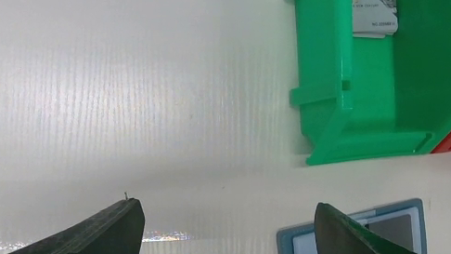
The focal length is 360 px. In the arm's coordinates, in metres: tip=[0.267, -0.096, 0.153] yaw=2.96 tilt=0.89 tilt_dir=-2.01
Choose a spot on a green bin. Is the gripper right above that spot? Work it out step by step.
Green bin: pixel (371, 98)
Spot straight below the gripper: (178, 180)
Gap right in the picture ~ 0.175 m
Gap up in the picture ~ 0.074 m
Picture right, in the arm's axes = (cos(yaw), sin(yaw)) = (cos(2.96), sin(2.96)) = (-0.984, 0.181)
Picture up, in the arm's axes = (-sin(yaw), cos(yaw)) = (-0.181, -0.984)
Move = gap right * picture right + gap up * picture up = 0.175 * (-0.984, 0.181) + 0.074 * (-0.181, -0.984) = (-0.186, -0.041) m
Target = tip + move = (0.267, -0.096) + (-0.186, -0.041) = (0.081, -0.137) m
Distance to move = sqrt((-0.186)**2 + (-0.041)**2) = 0.190 m
Lined up (within 0.02 m)? 0.190 >= 0.02, so no
